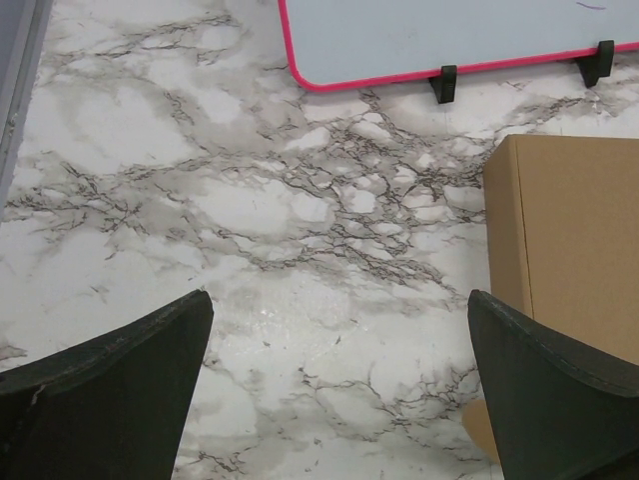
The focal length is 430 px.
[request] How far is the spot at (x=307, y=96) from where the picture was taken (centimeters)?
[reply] That's 39.6 centimeters.
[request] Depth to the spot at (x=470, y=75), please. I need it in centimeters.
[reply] 39.9 centimeters or so.
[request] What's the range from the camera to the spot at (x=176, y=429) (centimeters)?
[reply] That's 12.3 centimeters.
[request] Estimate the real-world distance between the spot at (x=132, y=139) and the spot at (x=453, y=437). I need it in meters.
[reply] They're about 0.359 meters apart.
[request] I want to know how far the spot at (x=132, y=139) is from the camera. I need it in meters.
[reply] Maybe 0.387 meters.
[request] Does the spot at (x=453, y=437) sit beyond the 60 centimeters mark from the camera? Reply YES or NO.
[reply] NO
